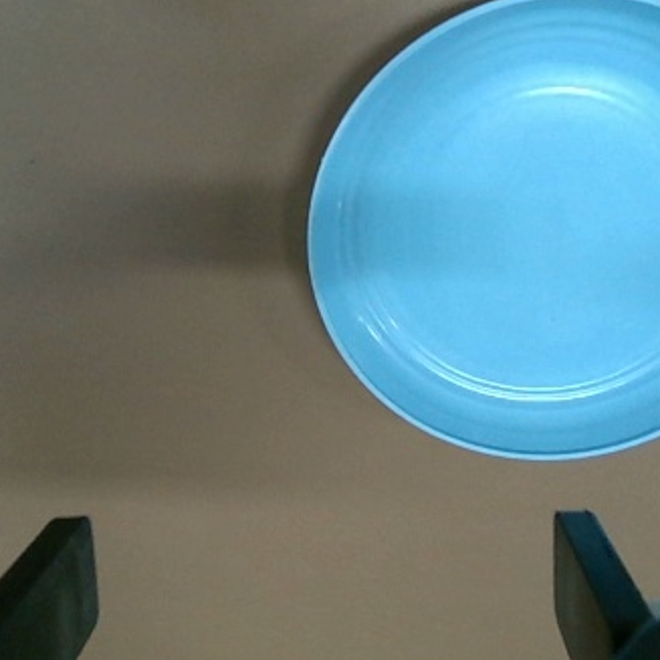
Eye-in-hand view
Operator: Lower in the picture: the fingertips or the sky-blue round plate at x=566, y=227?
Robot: the fingertips
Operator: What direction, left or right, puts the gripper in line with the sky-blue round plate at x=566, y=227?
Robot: right
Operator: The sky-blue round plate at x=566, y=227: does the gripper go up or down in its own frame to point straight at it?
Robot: up
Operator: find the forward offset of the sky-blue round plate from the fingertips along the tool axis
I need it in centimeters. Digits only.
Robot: 16.4
